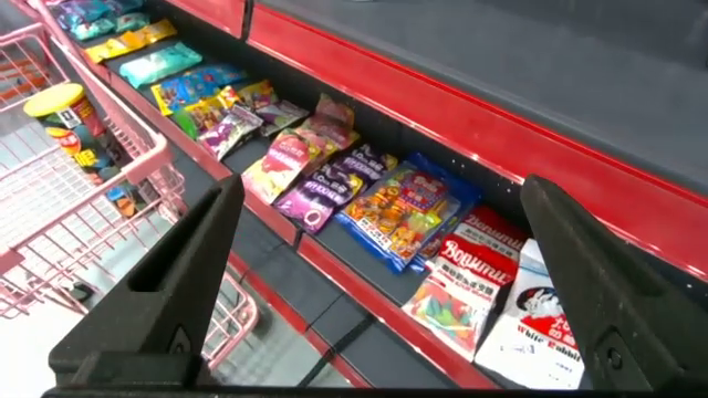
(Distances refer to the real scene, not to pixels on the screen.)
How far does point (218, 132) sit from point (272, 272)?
45.7 cm

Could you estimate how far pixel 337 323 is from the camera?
3.269ft

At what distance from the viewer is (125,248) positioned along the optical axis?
1.266m

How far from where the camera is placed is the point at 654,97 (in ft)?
0.871

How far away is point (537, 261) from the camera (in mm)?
579

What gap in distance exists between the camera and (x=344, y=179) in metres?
0.752

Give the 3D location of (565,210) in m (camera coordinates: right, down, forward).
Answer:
(0.062, 0.003, 0.108)

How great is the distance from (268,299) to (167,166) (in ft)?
1.975

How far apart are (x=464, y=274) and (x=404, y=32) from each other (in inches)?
15.44

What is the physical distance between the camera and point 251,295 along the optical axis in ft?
3.680

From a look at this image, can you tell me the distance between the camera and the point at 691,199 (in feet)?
0.654

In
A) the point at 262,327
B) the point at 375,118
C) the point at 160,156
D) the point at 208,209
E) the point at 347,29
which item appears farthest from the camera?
the point at 262,327

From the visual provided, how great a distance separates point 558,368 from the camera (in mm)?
508

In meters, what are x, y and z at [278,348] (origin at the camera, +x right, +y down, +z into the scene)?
(-0.217, 0.432, 1.055)

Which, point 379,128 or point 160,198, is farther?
point 379,128

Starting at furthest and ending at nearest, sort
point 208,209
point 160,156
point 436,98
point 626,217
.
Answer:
point 160,156, point 436,98, point 626,217, point 208,209

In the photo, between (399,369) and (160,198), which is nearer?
(160,198)

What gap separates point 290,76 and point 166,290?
93.6 centimetres

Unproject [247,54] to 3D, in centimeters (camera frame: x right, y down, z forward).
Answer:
(-29.7, -40.3, 102.0)

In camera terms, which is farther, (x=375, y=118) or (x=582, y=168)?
(x=375, y=118)

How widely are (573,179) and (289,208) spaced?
0.551 meters

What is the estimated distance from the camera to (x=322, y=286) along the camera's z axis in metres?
1.065

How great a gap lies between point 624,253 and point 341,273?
0.578 m
